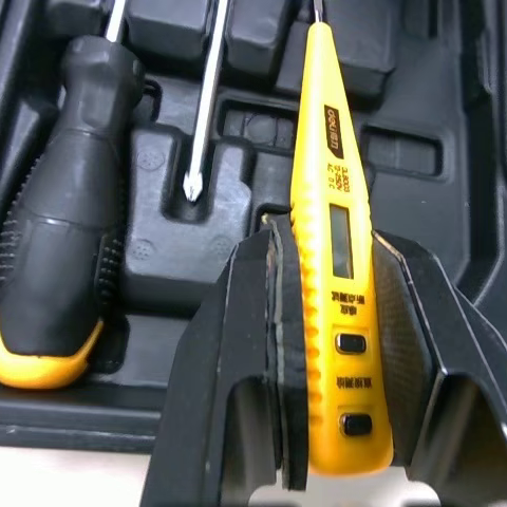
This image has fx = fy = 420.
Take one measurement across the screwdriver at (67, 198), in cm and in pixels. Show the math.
True size: about 8.4 cm
Edges: (36, 388), (95, 37)
Size in the image = sqrt((95 - 36)^2 + (388 - 37)^2) = 356 px
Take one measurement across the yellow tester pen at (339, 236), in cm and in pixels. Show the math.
True size: about 1.7 cm
Edges: (296, 240), (371, 234)
Size in the image = sqrt((371 - 296)^2 + (240 - 234)^2) = 75 px
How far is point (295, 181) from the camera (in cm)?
9.8
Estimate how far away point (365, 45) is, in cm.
12.3
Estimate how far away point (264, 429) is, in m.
0.059
